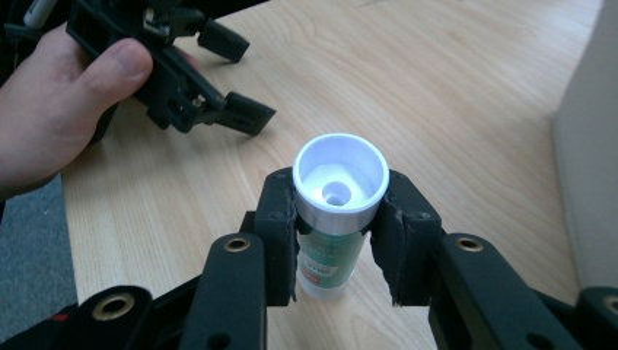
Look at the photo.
**Question:** I need the actual distance from the bench near (452,110) to the small white tube near (337,219), not the on-screen one. No need to be exact.
**Answer:** 20 cm

**Question:** Compute the depth of the small white tube near (337,219) in camera coordinates. No need to be exact.
**Answer:** 8 cm

**Question:** Which is at a greater distance from the camera, the point at (22,308) or the bench near (452,110)?
**Answer:** The point at (22,308)

**Question:** Depth to the point at (506,175), please. No need to be exact.
**Answer:** 21 cm

**Question:** Let me know the depth of the point at (245,204). No need to be exact.
**Answer:** 21 cm

**Question:** camera to the point at (346,216) distance pls
No need to be exact.
**Answer:** 8 cm

**Question:** Judge whether the point at (238,190) lies more than 15 cm away from the camera. (yes/no)
**Answer:** Yes

**Question:** Q: distance between the point at (487,107) and the point at (238,190)? No need to be exact.
**Answer:** 20 cm

